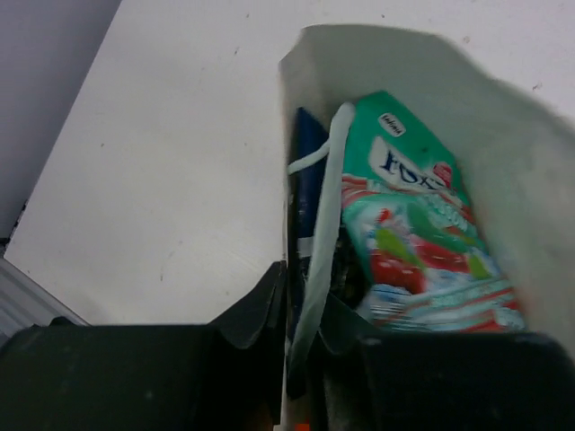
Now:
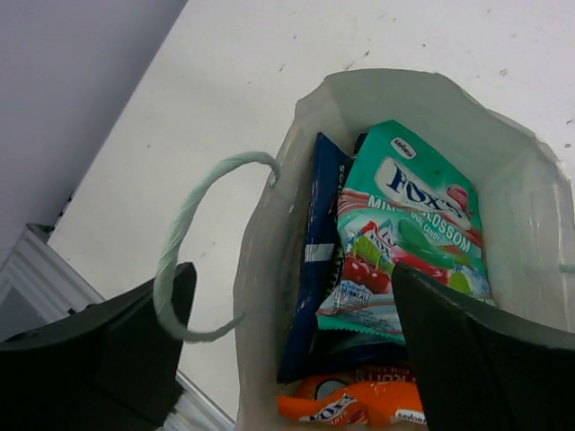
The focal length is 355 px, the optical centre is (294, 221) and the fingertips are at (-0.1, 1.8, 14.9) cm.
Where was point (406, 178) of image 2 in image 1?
[396, 158]
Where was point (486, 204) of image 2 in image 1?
[477, 180]
